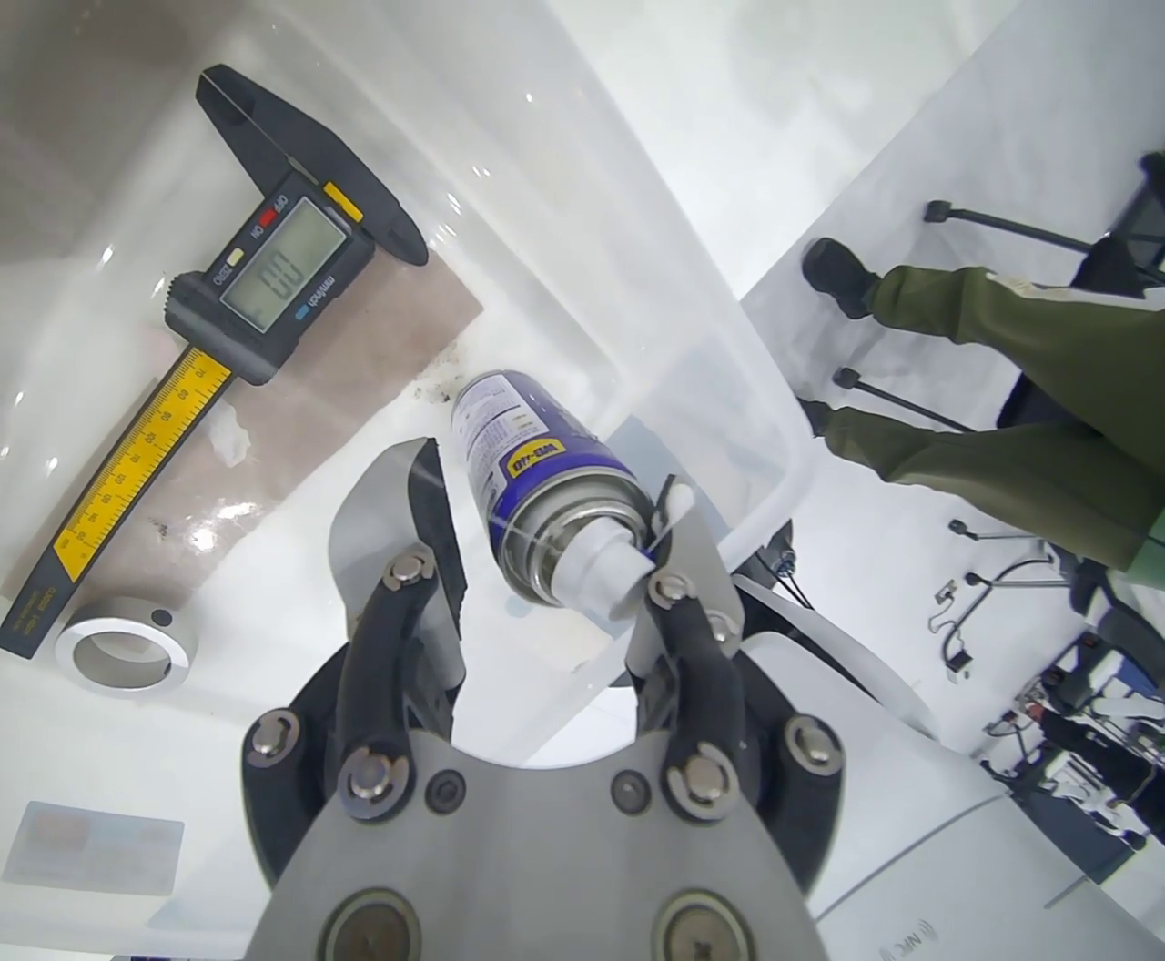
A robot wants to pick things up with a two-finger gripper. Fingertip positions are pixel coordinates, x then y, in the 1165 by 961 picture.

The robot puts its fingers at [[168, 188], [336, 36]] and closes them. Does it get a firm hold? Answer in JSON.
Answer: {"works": true}

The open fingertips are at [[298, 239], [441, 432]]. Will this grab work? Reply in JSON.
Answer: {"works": false, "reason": "finger_hits_object"}

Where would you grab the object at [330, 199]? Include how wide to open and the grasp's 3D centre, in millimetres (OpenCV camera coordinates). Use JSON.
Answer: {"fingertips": [[177, 194], [366, 354]], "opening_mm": 68, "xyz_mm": [-88, -66, 136]}

